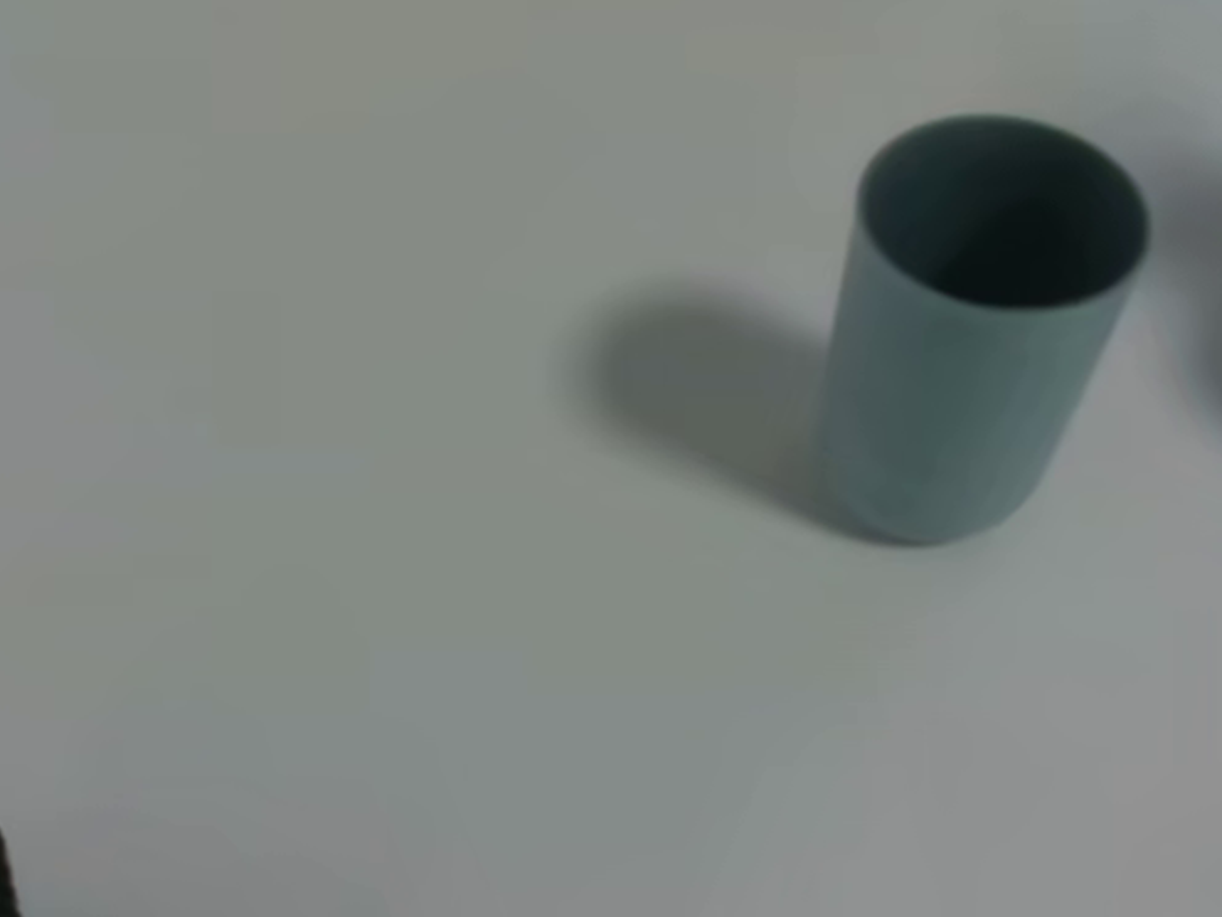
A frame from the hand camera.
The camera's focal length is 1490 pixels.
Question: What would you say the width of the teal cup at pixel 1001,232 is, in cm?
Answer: 6.1 cm

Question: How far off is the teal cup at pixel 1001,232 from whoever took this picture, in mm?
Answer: 387 mm

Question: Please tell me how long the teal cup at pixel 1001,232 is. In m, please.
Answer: 0.112 m

